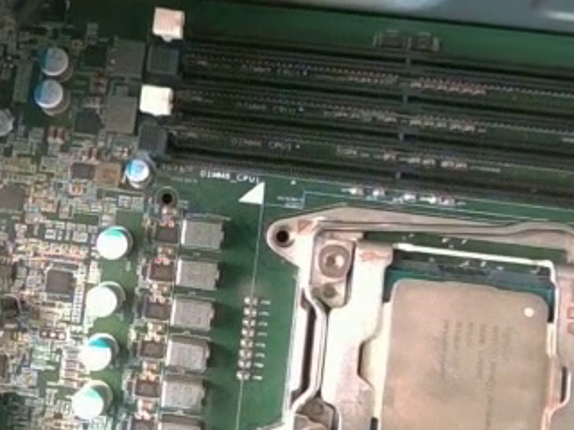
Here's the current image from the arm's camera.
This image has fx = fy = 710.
The cpu cover near (320, 318) has a depth from the camera of 19 centimeters.
A straight line from pixel (17, 416) to the cpu cover near (320, 318) would be 8 centimeters long.
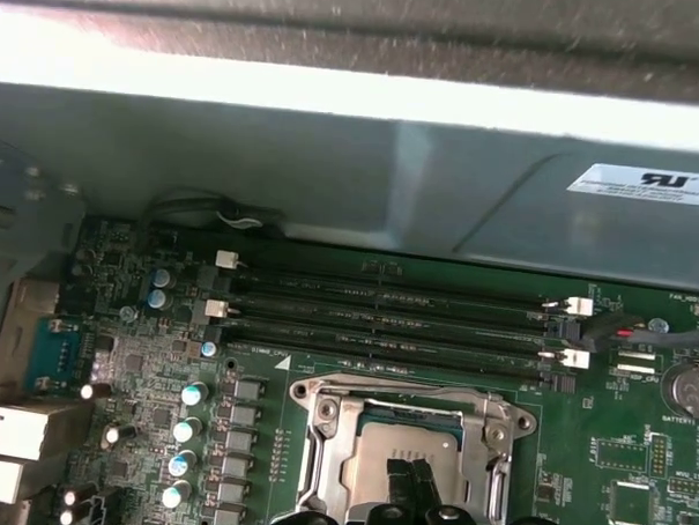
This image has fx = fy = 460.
The cpu cover near (328, 428) has a depth from the camera of 19 centimeters.
A straight line from the cpu cover near (328, 428) to the case wall near (328, 169) would be 12 centimeters long.
